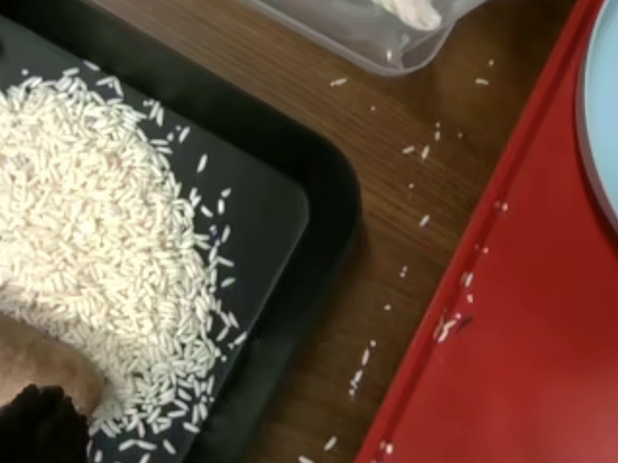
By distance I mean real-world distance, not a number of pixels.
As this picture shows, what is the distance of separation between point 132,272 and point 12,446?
6.07 inches

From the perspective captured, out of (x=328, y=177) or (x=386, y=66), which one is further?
(x=386, y=66)

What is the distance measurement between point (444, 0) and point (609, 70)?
0.352ft

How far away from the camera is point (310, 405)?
9.86 inches

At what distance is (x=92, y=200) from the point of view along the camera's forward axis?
0.23 m

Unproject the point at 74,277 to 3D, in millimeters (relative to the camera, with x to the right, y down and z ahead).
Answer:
(-81, 16, 233)

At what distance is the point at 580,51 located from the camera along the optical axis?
0.903ft

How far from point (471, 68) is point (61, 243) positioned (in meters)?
0.18

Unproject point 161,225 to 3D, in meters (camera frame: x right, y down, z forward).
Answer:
(-0.053, -0.002, 0.239)

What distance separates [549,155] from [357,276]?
0.10 meters

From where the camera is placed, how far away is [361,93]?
0.26 m

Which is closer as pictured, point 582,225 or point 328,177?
point 328,177

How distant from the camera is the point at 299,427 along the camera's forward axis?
249 millimetres

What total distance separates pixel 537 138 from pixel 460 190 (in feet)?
0.15

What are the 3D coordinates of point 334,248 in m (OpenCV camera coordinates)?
(0.009, 0.006, 0.223)

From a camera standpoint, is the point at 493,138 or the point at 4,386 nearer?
the point at 4,386

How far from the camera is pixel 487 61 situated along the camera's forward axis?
0.27 m

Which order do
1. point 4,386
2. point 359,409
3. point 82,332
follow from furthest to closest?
point 359,409 > point 82,332 > point 4,386

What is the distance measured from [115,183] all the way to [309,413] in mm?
113

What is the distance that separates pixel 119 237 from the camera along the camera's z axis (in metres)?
0.24

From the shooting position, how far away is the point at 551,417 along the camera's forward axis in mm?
267

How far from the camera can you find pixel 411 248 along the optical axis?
10.25 inches

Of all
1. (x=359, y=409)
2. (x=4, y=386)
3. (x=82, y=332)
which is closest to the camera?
(x=4, y=386)
